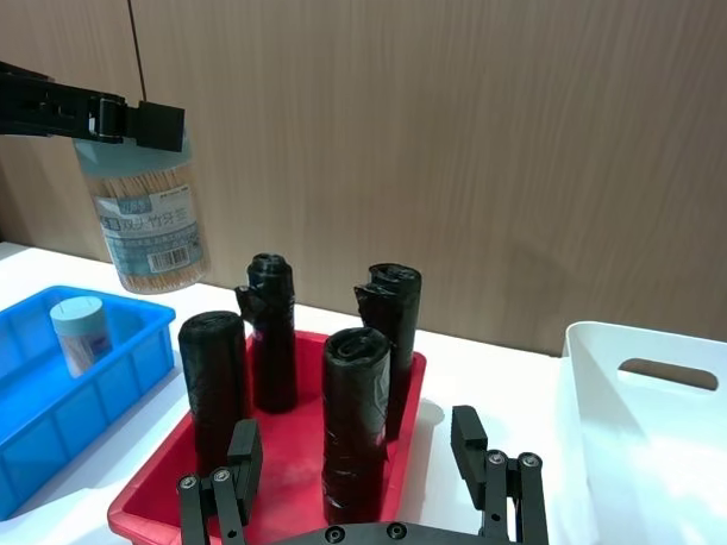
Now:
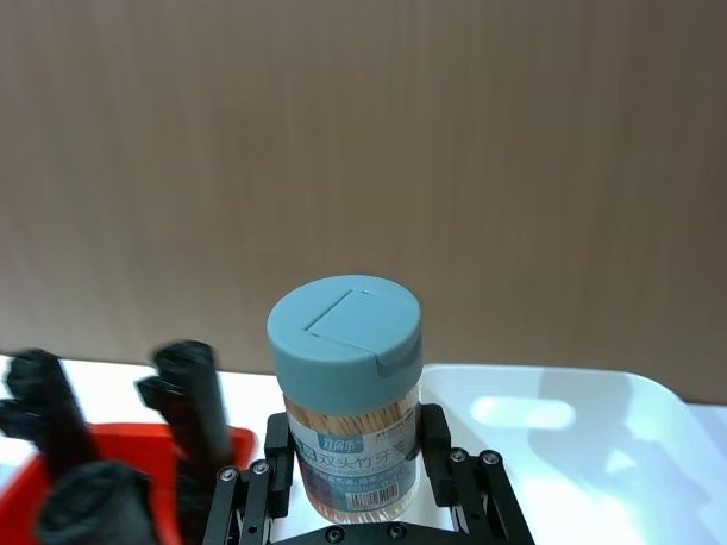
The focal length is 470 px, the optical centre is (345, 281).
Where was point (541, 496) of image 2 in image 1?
[673, 459]
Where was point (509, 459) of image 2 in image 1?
[645, 421]
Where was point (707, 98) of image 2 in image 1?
out of view
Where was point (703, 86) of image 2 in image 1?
out of view
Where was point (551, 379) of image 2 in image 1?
[700, 347]
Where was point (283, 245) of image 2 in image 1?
[450, 210]
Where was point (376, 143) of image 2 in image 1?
[559, 127]
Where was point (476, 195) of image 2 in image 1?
[644, 183]
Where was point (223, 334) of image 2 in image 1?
hidden
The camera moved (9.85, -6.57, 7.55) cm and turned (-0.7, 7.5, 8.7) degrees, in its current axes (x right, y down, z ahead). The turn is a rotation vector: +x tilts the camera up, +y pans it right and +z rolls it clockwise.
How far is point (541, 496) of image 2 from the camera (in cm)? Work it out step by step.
Same point in image 1: (673, 459)
Lens distortion: small
With the camera's turn undone = (673, 459) rotated by (0.7, -7.5, -8.7) degrees = (608, 396)
Shift in y = 396 - 496 = -100 px
Pixels from centre = 396 - 281 = 115 px
Depth = (focal length * move down - pixels from centre * move ahead) / shift = (470 * (-6.57) - 115 * 7.55) / (-100) = (-3087.9 - 868.25) / (-100) = -3956.15 / (-100) = 39.6 cm
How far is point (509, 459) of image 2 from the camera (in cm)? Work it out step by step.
Same point in image 1: (645, 421)
Lens distortion: small
With the camera's turn undone = (645, 421) rotated by (0.7, -7.5, -8.7) degrees = (580, 366)
Shift in y = 366 - 459 = -93 px
Pixels from centre = 366 - 281 = 85 px
Depth = (focal length * move down - pixels from centre * move ahead) / shift = (470 * (-6.57) - 85 * 7.55) / (-93) = (-3087.9 - 641.75) / (-93) = -3729.65 / (-93) = 40.1 cm
